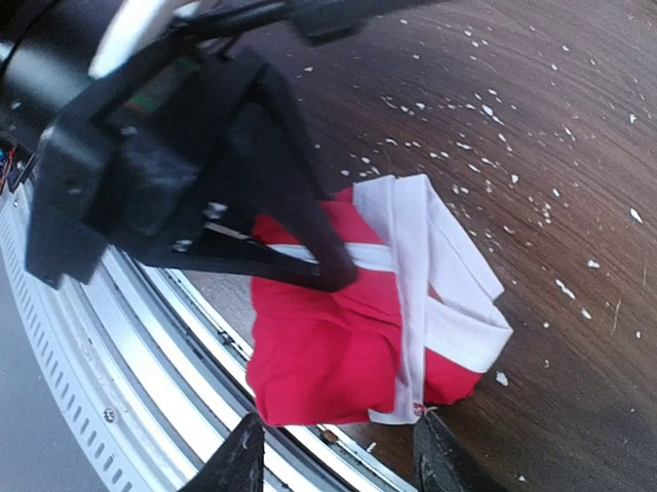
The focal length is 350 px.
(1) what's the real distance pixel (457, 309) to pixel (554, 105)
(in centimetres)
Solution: About 14.0 centimeters.
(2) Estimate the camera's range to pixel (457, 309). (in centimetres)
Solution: About 14.1 centimeters.
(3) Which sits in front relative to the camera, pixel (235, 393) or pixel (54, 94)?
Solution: Pixel (54, 94).
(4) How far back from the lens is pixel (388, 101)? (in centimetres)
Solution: About 19.5 centimeters.
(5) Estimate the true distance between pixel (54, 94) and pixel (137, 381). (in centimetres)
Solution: About 18.2 centimeters.
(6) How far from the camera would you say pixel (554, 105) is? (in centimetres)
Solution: About 16.9 centimeters.
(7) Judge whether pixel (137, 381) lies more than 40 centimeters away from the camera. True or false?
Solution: False.
